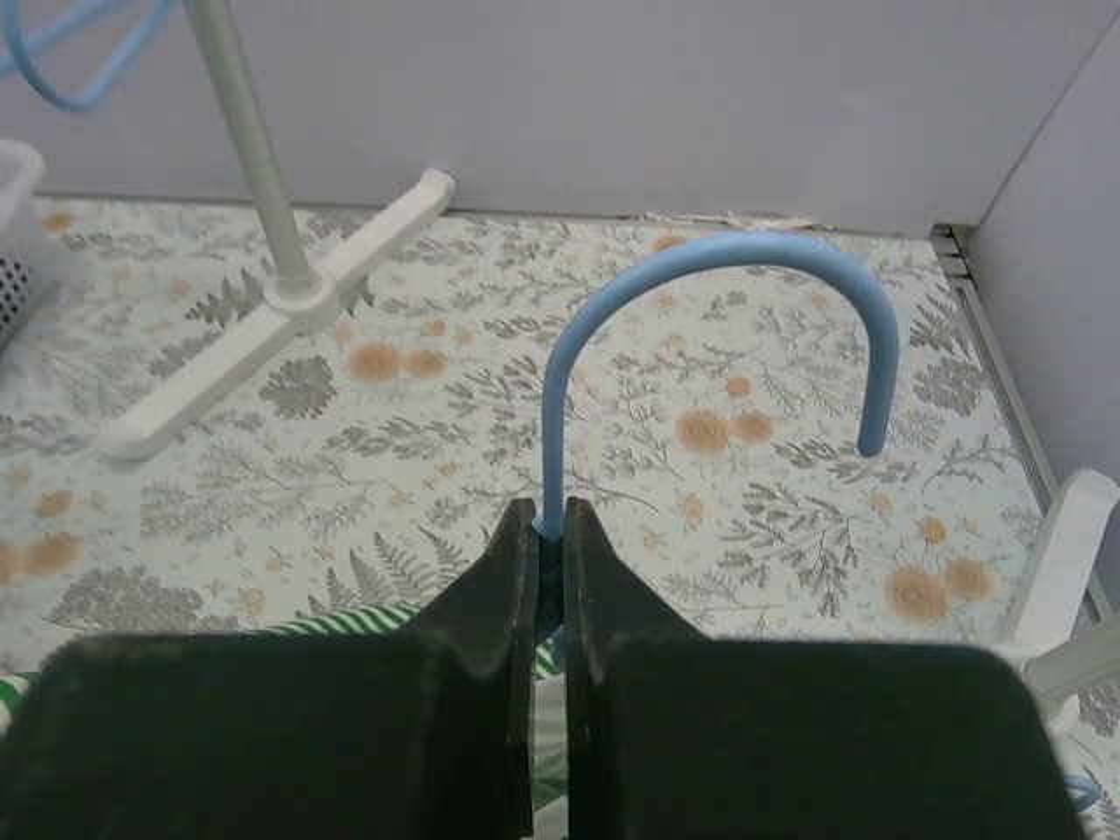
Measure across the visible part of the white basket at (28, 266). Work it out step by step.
Actual size ≈ 13.0 cm
Edge pixels: (28, 146), (28, 314)
Size in pixels = 314 - 146 = 168 px
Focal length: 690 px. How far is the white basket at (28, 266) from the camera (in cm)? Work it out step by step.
Depth = focal length · actual size / size in pixels = 690 · 13.0 / 168 = 53.4 cm
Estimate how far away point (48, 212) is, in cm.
63.2
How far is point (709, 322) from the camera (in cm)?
58.7
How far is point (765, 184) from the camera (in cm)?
65.7
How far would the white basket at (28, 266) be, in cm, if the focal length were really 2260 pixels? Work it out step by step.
Depth = focal length · actual size / size in pixels = 2260 · 13.0 / 168 = 174.9 cm
